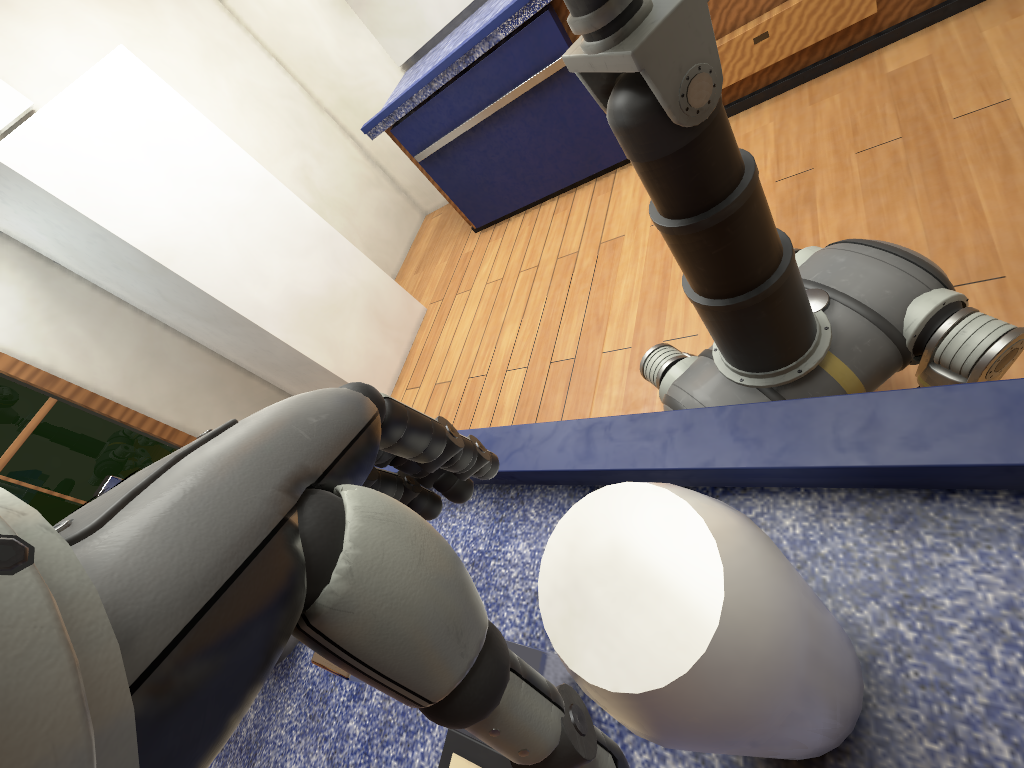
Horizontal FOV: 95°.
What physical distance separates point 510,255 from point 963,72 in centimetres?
200.5

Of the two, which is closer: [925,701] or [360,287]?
[925,701]

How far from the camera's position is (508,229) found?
3.045 m

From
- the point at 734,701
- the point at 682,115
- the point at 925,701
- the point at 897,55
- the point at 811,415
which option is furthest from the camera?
the point at 897,55

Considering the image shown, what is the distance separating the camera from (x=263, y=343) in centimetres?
245.6

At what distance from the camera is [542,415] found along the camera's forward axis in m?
1.967

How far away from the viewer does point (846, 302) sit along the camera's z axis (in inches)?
32.39

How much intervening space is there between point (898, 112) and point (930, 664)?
6.963 feet

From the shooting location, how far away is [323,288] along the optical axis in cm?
258.5

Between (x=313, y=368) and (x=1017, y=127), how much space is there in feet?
9.572

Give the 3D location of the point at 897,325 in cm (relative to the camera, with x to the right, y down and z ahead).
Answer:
(64.8, -9.8, 79.2)

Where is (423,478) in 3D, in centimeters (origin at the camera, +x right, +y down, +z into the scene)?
(-3.3, 3.5, 17.6)

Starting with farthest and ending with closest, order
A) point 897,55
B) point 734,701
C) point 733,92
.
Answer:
1. point 733,92
2. point 897,55
3. point 734,701

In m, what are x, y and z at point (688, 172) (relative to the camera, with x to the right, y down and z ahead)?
(0.212, -0.254, 0.566)

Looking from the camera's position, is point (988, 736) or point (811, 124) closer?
point (988, 736)

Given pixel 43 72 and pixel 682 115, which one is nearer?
pixel 682 115

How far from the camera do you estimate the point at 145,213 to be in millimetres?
1994

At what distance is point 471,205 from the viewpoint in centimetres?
306.6

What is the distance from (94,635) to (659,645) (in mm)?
172

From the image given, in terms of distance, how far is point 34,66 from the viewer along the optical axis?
2273 millimetres

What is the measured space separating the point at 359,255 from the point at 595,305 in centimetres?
149.8

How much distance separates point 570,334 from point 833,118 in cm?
132.2

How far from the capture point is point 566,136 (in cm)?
250.1
